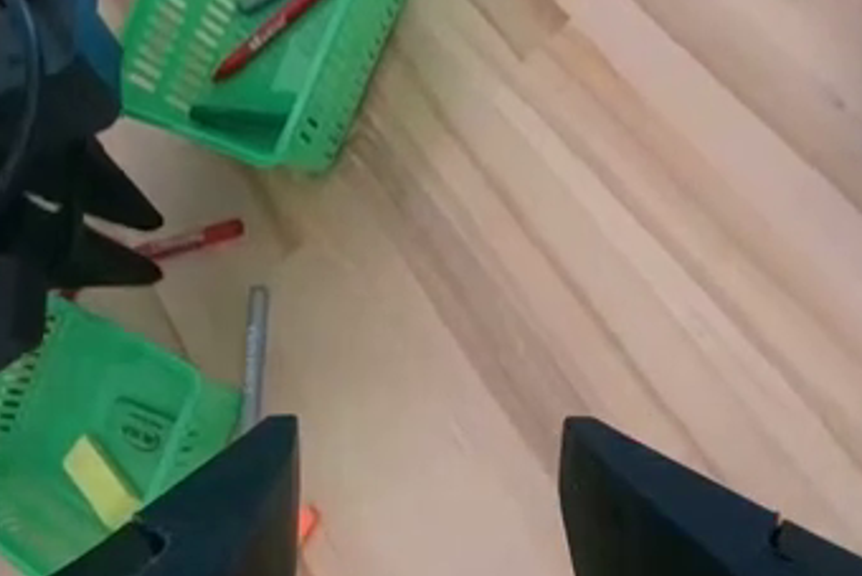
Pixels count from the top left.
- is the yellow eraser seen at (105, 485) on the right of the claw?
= No.
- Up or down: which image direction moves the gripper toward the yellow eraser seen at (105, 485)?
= down
